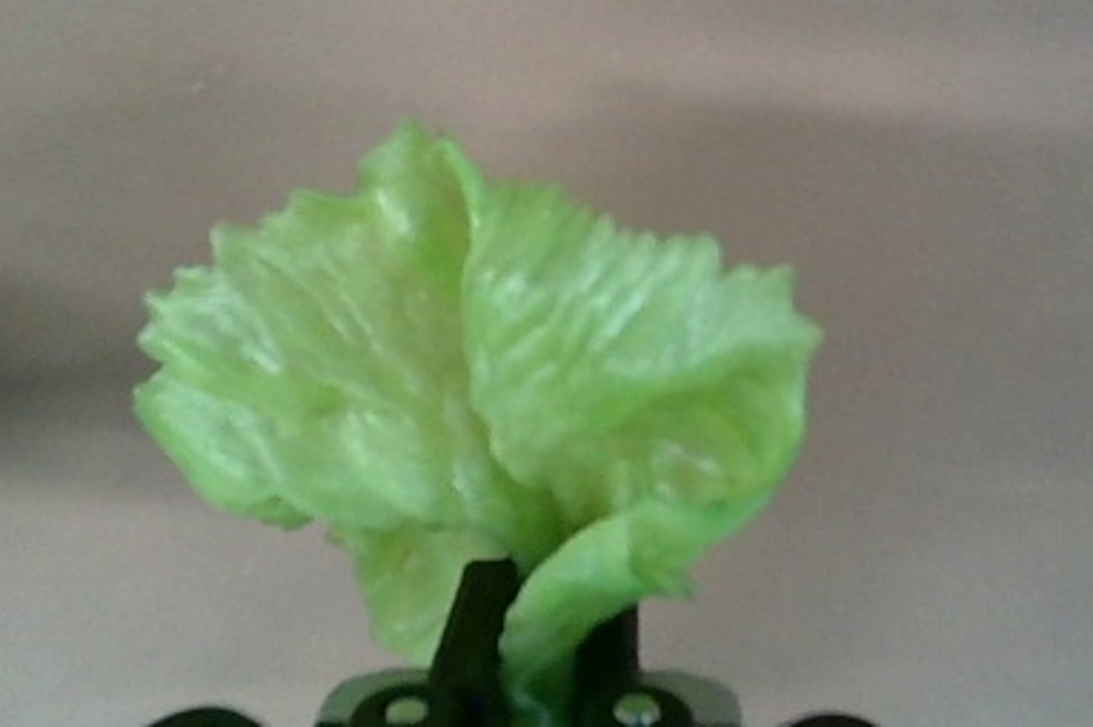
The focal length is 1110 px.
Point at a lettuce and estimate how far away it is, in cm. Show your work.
Location: (439, 364)
Endpoints: (147, 328), (647, 594)
Span in the image = √((647 - 147)² + (594 - 328)²) = 566 px
Real span ≈ 8.0 cm
Distance from the camera = focal length × real span / span in the image = 1110 × 8.0 / 566 = 15.7 cm
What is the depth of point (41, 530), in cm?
24.1
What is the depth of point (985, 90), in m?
0.197
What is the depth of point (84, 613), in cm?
25.1
